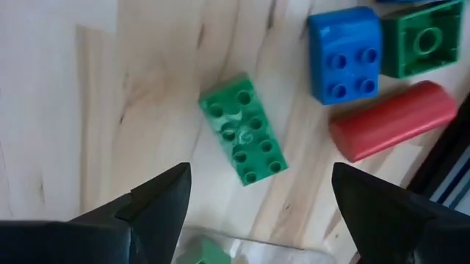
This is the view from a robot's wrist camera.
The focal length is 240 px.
Quick check: width of the red cylinder located at 366,132? Measure in inches. -> 1.0 inches or so.
How far apart are the blue block located at 345,30 and the green block located at 230,105 in real space, point to point? Measure in inches. -> They're about 2.8 inches apart.
The red cylinder located at 366,132 and the blue block located at 345,30: which one is nearer to the camera? -> The blue block is in front.
Looking at this photo, what's the depth of the green block located at 230,105? Measure in inches. -> It's 5.1 inches away.
